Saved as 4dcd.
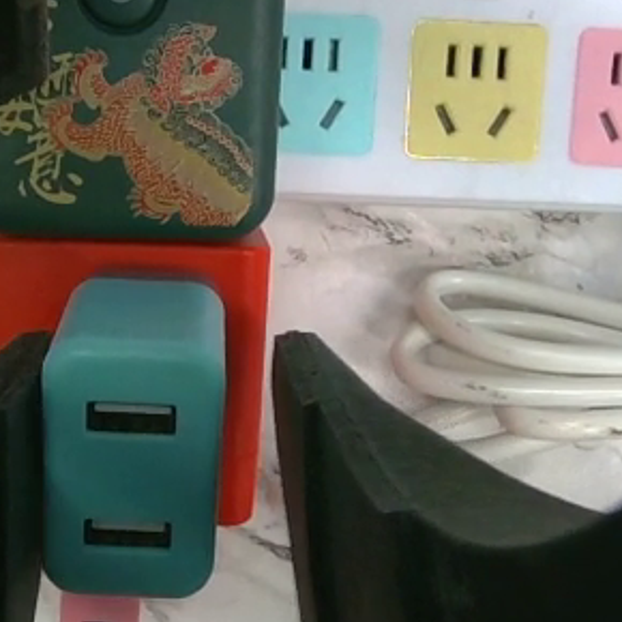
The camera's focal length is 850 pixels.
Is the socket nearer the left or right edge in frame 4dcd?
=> right
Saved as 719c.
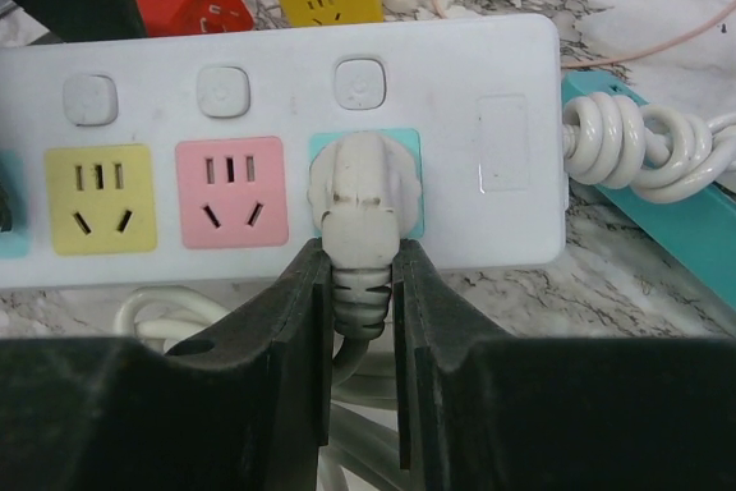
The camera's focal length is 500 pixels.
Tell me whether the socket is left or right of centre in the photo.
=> left
